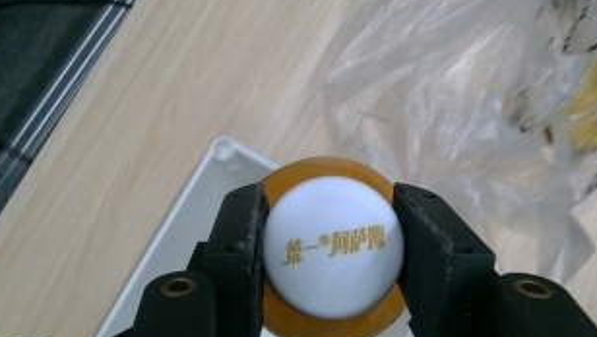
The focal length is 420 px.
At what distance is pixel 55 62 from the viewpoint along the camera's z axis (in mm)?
1267

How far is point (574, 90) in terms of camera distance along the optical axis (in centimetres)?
34.9

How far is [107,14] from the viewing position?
1267 millimetres

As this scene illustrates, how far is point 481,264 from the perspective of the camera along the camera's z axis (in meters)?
0.073

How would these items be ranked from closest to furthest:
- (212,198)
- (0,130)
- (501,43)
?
(501,43), (212,198), (0,130)

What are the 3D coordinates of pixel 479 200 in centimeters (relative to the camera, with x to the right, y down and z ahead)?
(13.1, 2.3, 30.3)

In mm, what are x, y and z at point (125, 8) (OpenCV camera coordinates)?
(-513, -471, 1259)

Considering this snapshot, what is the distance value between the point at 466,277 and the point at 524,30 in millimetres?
329

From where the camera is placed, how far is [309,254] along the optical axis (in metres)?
0.088

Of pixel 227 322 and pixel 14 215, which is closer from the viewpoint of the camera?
pixel 227 322

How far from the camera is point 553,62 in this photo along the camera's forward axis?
1.149 ft

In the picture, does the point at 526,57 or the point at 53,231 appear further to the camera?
the point at 53,231

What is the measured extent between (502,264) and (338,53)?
9.24 inches

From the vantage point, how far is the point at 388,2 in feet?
1.146

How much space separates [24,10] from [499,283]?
1.619 m

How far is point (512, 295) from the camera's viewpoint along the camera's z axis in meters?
0.066

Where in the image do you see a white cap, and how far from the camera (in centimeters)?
[332, 248], 8.8 centimeters
